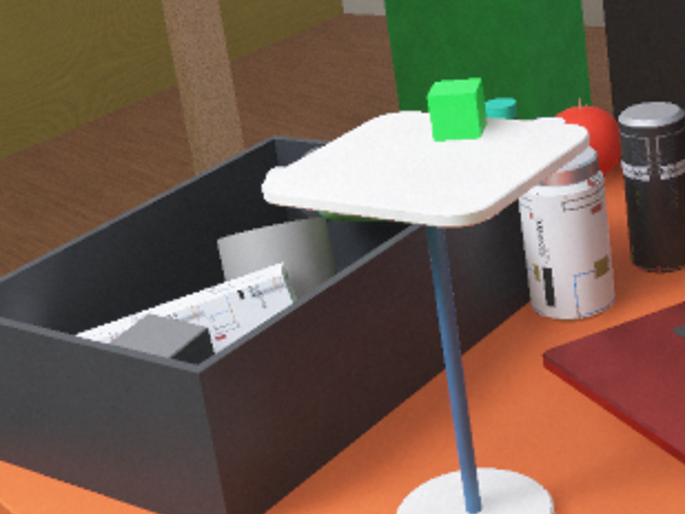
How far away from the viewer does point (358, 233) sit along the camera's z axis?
4.297 feet

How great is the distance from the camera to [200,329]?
1.05 m

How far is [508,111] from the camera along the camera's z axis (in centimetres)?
132.6

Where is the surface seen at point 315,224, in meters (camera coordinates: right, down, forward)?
(-0.021, -0.025, 1.158)

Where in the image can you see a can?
(657, 187)

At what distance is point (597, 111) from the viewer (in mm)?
1428

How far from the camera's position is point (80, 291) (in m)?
1.17

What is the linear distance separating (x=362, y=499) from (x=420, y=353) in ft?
0.51

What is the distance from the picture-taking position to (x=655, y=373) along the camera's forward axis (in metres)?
1.05

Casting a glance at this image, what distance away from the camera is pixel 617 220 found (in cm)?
134.8

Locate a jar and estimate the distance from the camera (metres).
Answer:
(568, 242), 1.140 metres

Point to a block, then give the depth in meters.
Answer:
[457, 109], 0.858 meters

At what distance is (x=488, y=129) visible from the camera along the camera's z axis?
34.48 inches

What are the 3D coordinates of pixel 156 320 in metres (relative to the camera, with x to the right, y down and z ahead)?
(-0.135, 0.046, 1.076)
